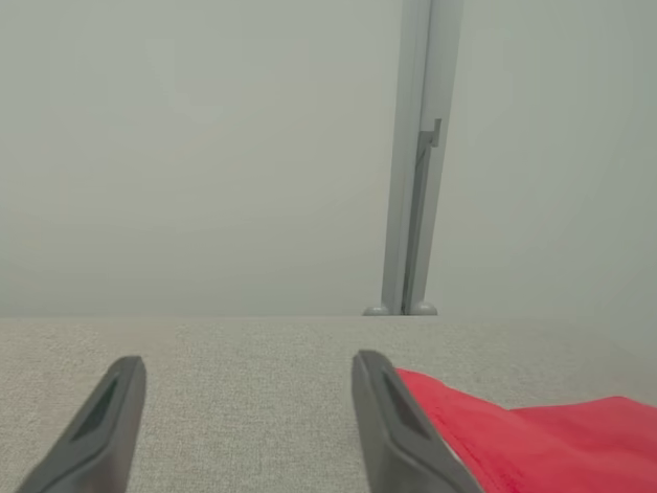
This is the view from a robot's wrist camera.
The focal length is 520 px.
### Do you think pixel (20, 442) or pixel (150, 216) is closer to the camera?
pixel (20, 442)

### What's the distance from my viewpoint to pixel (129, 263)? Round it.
~0.75 metres

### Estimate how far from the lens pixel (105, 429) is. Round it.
~0.08 metres

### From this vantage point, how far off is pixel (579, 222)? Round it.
~0.78 metres

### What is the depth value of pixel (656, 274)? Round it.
~0.81 metres

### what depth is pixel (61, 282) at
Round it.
~0.76 metres

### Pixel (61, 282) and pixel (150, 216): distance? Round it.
~0.19 metres

